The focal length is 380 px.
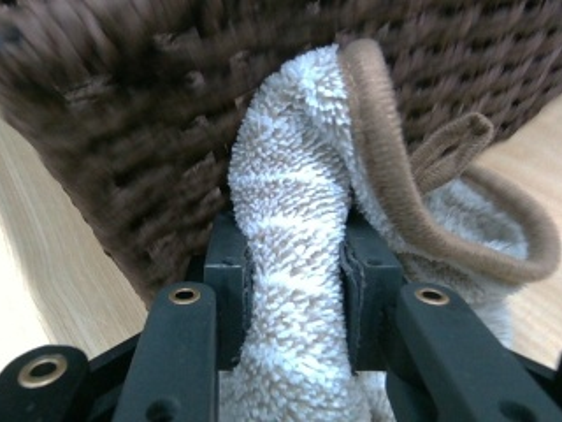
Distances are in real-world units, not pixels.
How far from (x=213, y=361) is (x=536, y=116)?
236 mm

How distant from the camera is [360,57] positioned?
0.267 feet

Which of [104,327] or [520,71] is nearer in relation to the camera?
[104,327]

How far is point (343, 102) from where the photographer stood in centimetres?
8.0

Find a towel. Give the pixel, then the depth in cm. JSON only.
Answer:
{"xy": [295, 218], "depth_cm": 8.4}

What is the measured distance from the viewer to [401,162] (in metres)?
0.085

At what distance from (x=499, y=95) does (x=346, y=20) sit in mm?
127

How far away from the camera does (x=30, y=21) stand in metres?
0.063

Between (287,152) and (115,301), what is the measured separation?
0.371 ft

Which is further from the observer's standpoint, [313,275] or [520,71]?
[520,71]

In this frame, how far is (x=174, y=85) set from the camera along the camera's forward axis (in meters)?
0.085

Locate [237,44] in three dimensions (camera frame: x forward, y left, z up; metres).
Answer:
(0.089, 0.010, 0.039)

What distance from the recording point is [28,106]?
2.71 inches

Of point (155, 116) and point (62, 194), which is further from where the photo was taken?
point (62, 194)

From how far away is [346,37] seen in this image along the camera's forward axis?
0.279 ft

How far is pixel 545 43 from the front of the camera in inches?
6.76

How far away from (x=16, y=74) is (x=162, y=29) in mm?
28

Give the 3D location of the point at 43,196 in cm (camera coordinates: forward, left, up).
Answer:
(19.1, 12.5, 0.8)
